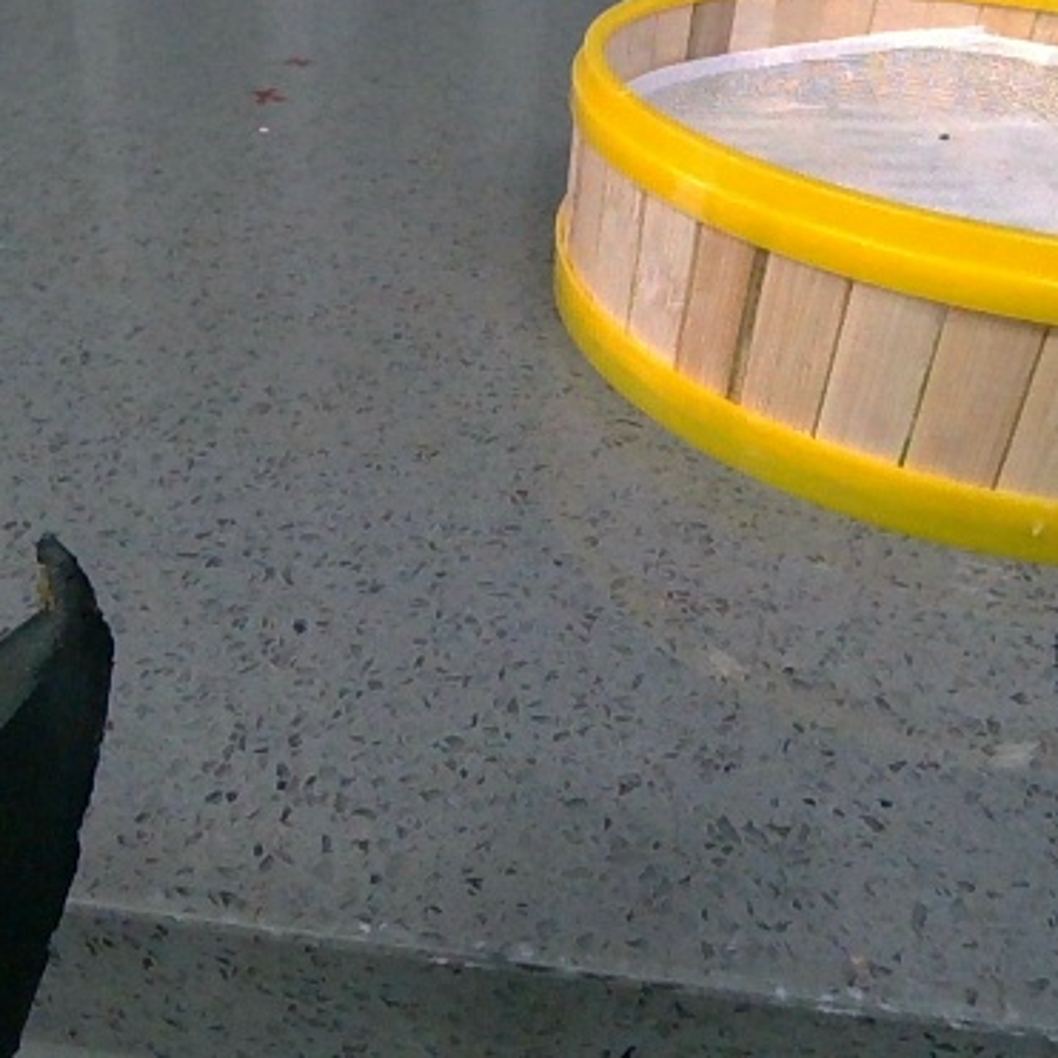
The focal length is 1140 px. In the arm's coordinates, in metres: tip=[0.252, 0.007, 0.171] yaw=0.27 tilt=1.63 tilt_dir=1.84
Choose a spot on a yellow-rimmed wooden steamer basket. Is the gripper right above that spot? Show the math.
Yellow-rimmed wooden steamer basket: pixel (1048, 394)
Going straight down, the gripper lands: below the image
Error right in the image ≈ 0.098 m
Error up in the image ≈ 0.105 m
Image right, in the arm's axes = (cos(yaw), sin(yaw)) = (cos(0.27), sin(0.27)) = (0.964, 0.267)
Image up, in the arm's axes = (-sin(yaw), cos(yaw)) = (-0.267, 0.964)
Move = error right × image right + error up × image up = 0.098 × (0.964, 0.267) + 0.105 × (-0.267, 0.964) = (0.066, 0.127) m
Goal = tip + move = (0.252, 0.007) + (0.066, 0.127) = (0.318, 0.134) m
Length of the move = √(0.066² + 0.127²) = 0.143 m
Lined up (within 0.02 m)? 0.143 ≥ 0.02, so no
